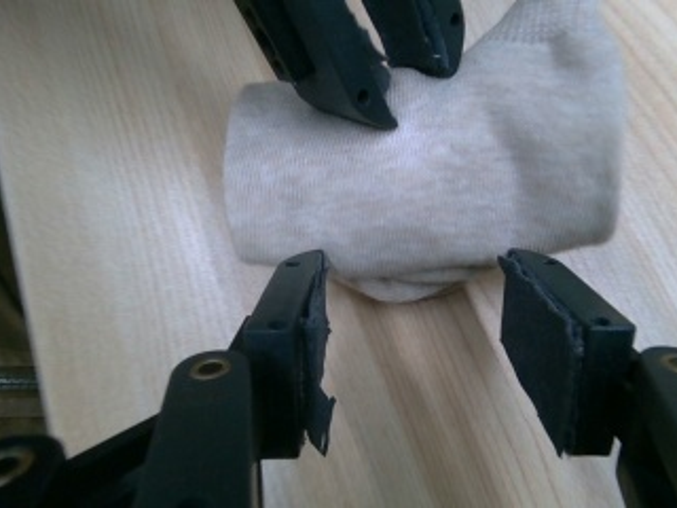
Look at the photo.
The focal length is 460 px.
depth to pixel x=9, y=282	19 centimeters
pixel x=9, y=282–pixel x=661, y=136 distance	23 centimeters
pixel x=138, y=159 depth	14 centimeters
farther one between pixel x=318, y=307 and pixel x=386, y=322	pixel x=386, y=322
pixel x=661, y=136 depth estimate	12 centimeters
